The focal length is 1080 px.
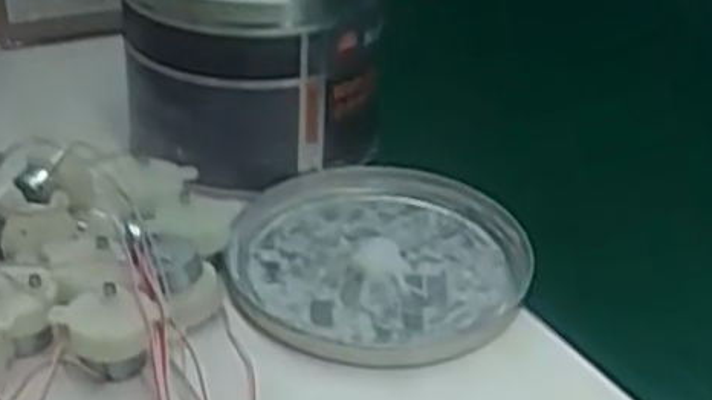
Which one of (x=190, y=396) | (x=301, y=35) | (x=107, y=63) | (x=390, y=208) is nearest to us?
(x=190, y=396)

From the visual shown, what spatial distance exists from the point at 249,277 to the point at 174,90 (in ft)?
0.31

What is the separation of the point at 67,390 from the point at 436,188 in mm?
200

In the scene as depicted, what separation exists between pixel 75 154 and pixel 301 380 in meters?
0.14

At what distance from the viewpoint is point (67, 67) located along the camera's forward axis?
23.60 inches

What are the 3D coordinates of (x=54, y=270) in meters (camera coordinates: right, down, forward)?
(-0.117, 0.028, 0.416)

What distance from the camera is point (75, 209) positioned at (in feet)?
1.48

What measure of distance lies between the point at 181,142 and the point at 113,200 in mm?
53

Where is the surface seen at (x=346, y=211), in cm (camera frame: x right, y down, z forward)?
(-0.5, 0.5, 50.3)

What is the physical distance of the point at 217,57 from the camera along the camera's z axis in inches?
18.45

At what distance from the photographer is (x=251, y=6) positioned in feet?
1.48

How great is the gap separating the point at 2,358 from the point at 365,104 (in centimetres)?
20.4

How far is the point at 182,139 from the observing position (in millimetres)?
493

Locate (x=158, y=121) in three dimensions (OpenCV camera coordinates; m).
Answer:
(-0.092, -0.037, 0.499)

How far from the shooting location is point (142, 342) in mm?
393

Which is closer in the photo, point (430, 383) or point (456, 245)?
point (430, 383)

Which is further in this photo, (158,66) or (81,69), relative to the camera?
(81,69)

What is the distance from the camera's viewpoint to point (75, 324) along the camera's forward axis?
389 mm

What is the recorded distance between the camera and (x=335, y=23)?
18.75 inches

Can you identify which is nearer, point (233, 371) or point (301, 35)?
point (233, 371)

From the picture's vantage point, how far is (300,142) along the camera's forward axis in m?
0.50

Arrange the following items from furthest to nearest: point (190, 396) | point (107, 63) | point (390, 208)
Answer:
1. point (107, 63)
2. point (390, 208)
3. point (190, 396)
